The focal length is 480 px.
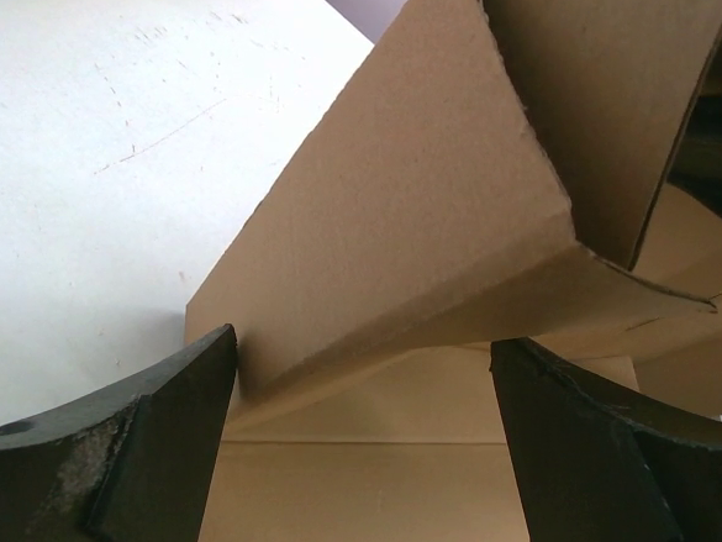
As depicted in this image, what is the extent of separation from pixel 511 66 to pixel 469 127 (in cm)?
1.4

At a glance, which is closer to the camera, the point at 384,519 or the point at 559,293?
the point at 559,293

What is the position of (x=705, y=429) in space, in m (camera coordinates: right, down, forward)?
(0.051, 0.023, 0.070)

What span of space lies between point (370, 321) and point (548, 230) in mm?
44

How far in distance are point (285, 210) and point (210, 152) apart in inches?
7.21

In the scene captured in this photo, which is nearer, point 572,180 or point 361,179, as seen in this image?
point 572,180

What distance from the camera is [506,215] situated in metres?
0.08

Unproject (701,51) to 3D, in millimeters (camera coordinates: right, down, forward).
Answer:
(47, -30, 65)

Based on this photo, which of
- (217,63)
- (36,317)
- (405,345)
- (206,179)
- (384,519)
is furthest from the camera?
(217,63)

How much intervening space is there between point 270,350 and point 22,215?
0.15 meters

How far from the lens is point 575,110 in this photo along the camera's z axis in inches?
3.08

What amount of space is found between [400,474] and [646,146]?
0.684ft

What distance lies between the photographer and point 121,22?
1.055ft

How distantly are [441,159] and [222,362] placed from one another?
84 mm

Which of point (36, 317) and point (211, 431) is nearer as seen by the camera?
point (211, 431)

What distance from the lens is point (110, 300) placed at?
0.691 feet

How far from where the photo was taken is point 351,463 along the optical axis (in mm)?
230

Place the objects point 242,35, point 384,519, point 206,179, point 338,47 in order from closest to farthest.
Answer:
point 384,519 → point 206,179 → point 242,35 → point 338,47

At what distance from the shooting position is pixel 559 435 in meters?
0.10

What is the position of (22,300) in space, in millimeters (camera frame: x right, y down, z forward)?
(-134, 12, 191)

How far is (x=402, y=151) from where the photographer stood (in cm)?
9.9

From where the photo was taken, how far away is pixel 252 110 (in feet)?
1.14

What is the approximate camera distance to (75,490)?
0.07 m
